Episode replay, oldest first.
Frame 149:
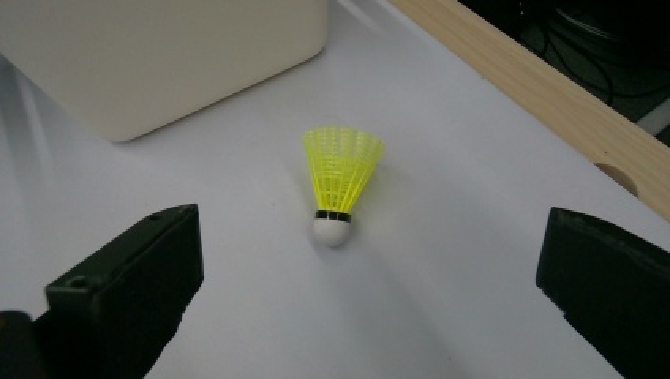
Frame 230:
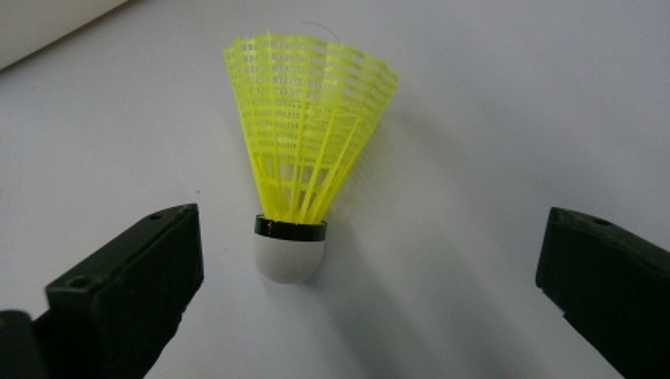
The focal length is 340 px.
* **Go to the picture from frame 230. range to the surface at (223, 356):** 0.131 meters
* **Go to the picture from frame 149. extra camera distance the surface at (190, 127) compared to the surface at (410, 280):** 0.072 meters
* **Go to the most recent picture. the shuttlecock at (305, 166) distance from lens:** 0.119 meters
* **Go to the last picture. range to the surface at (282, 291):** 0.137 meters
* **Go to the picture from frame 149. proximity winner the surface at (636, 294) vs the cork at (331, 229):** the surface at (636, 294)
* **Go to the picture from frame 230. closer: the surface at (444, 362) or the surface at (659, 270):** the surface at (659, 270)
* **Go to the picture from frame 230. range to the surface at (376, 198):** 0.144 meters
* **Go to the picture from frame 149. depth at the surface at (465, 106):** 0.324 meters
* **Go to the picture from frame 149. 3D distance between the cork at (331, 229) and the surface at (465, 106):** 0.185 meters
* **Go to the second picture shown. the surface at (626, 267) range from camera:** 0.068 meters
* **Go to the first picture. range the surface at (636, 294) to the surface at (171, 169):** 0.305 meters
